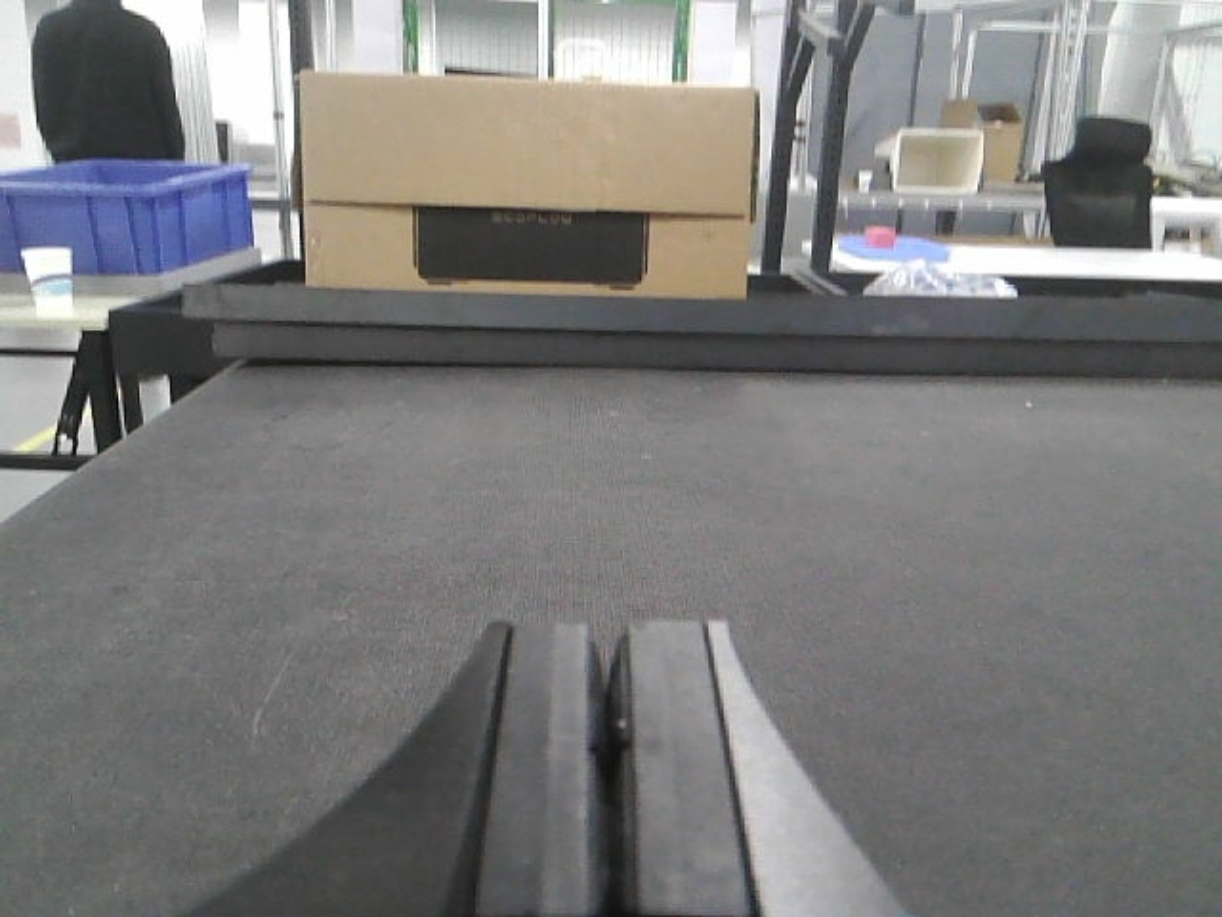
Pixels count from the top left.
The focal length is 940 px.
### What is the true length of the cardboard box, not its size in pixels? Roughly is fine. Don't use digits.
forty-six centimetres

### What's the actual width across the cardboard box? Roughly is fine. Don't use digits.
twenty-one centimetres

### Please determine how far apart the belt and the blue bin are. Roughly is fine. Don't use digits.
one hundred twenty-seven centimetres

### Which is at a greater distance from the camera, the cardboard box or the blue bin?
the blue bin

